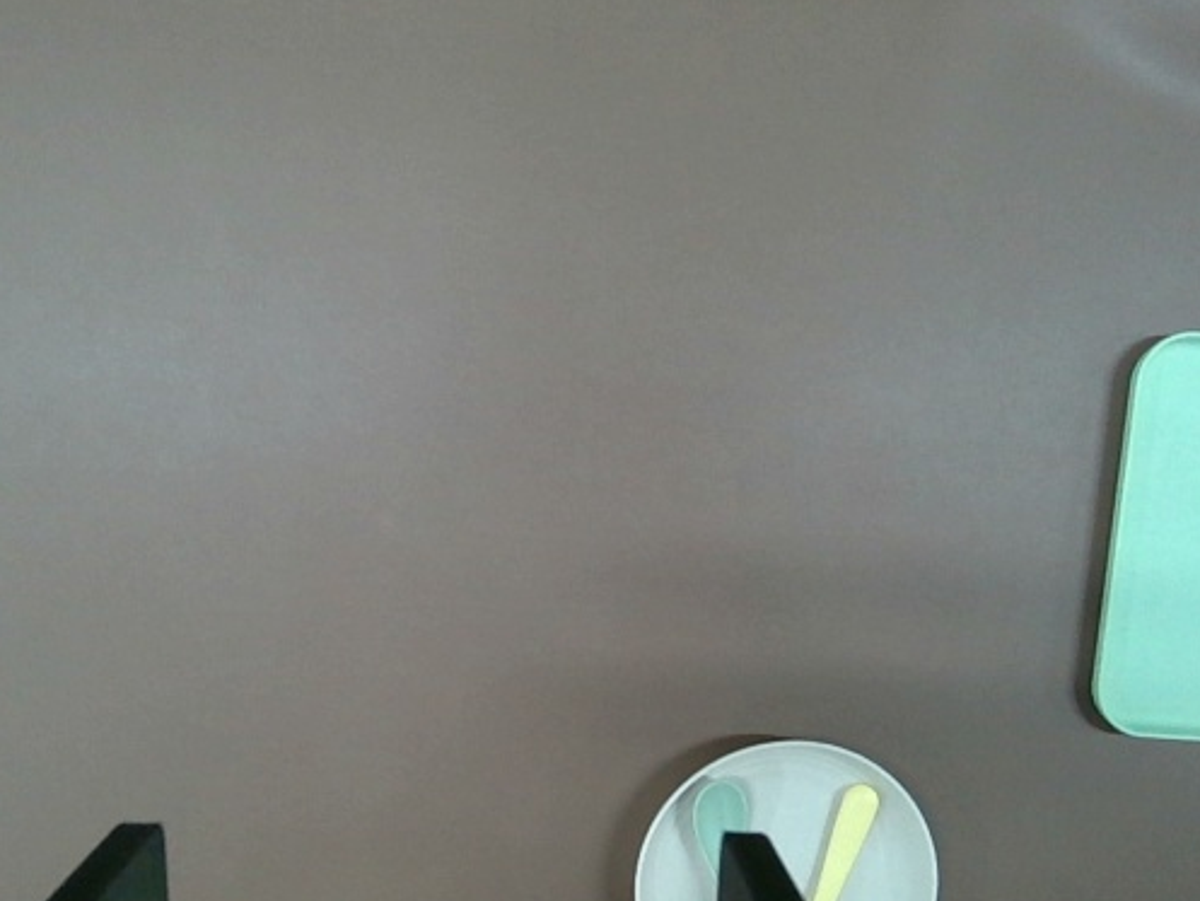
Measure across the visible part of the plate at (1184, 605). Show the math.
Physical size ≈ 26.7 cm
Edge pixels: (1179, 334), (1179, 737)
Size in the image = 737 - 334 = 403 px
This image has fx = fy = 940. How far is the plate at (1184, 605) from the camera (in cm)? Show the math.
Depth = focal length × physical size / size in the image = 940 × 26.7 / 403 = 62.3 cm
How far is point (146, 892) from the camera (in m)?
0.143
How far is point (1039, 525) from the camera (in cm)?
61.3
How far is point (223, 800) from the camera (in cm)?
61.4
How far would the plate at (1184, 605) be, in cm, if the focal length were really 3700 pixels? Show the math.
Depth = focal length × physical size / size in the image = 3700 × 26.7 / 403 = 245.1 cm
